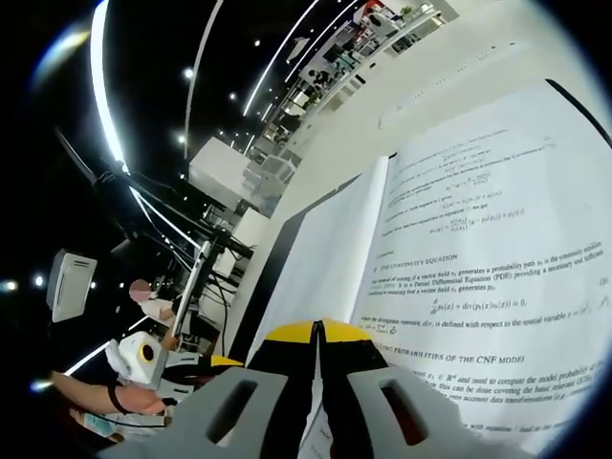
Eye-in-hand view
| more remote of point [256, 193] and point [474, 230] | point [256, 193] |
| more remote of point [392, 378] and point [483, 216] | point [483, 216] |
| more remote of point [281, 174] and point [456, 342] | point [281, 174] |
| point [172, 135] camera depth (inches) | 111 |
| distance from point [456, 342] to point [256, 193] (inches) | 169 |
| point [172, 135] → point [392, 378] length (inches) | 171 |
